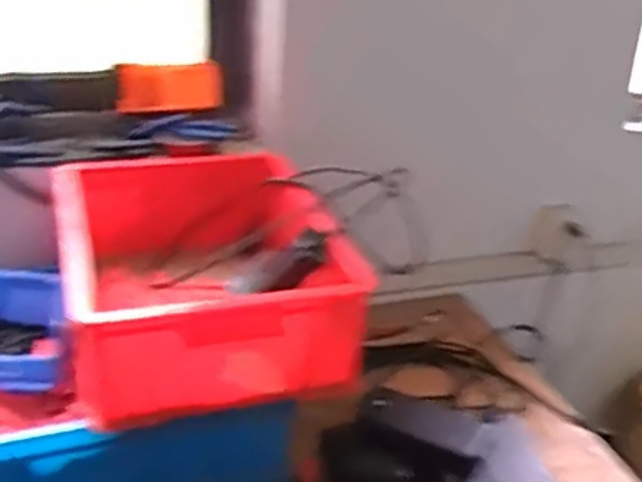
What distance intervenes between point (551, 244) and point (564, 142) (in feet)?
0.574

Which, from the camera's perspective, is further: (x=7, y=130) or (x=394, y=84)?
(x=394, y=84)

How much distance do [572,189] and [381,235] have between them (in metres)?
0.473

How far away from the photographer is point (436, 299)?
1.353 meters

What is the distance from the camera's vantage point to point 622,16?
1345mm

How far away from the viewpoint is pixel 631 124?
1390mm

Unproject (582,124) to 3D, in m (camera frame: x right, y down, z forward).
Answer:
(0.440, -0.196, 1.391)

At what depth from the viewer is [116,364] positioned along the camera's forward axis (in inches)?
31.46

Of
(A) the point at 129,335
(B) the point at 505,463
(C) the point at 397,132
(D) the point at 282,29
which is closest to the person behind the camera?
(A) the point at 129,335

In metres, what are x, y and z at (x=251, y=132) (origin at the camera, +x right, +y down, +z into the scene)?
(-0.100, -0.158, 1.214)

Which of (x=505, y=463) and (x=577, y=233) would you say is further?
(x=577, y=233)

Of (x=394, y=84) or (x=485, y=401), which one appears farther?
(x=394, y=84)

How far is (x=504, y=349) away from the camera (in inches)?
51.35

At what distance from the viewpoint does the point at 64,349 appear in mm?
943

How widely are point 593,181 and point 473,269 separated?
26.7 cm

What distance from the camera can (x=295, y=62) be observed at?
3.983 feet

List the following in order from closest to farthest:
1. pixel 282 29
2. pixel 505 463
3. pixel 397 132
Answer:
pixel 505 463 < pixel 282 29 < pixel 397 132

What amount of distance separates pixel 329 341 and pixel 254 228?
9.35 inches

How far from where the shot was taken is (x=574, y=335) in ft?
4.757

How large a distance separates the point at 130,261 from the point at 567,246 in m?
0.732

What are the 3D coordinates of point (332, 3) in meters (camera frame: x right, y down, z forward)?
(0.017, -0.338, 1.185)

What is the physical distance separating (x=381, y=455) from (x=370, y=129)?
0.557 metres

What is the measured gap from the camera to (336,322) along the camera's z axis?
2.879 ft
